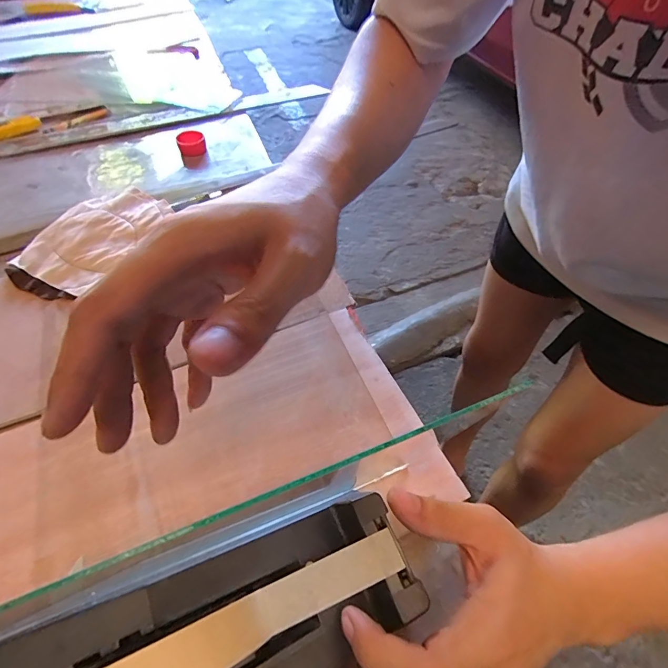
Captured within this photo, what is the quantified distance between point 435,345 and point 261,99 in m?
1.963

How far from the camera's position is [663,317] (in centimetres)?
41.8

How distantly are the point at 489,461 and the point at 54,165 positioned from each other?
3.654 ft

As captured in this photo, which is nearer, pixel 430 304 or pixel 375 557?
pixel 375 557

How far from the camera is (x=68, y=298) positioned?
1.280ft

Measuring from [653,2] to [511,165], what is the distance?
2.025 m

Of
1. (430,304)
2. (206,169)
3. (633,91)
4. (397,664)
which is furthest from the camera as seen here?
(430,304)

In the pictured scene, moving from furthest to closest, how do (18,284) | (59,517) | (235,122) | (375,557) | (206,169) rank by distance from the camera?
(235,122) → (206,169) → (18,284) → (59,517) → (375,557)

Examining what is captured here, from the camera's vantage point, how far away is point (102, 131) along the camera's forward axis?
0.587m

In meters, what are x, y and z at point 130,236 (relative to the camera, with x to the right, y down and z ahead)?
(-0.227, -0.108, 0.433)

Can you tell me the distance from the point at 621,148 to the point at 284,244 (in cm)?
24.8

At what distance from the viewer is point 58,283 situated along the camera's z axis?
1.286ft

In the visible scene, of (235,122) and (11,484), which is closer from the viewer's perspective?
(11,484)

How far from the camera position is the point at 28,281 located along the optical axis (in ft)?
1.290

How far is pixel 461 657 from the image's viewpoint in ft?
0.528

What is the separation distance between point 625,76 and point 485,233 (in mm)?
1488

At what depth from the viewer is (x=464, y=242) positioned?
1585 mm

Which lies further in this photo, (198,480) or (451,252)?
(451,252)

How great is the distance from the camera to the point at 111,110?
628 millimetres

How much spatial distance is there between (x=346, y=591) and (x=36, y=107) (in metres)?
0.805

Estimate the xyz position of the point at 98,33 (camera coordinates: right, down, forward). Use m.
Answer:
(-0.521, -0.664, 0.861)

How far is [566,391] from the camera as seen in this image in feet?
1.742

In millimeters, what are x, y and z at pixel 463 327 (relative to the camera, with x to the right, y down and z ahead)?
(426, -22, 1285)
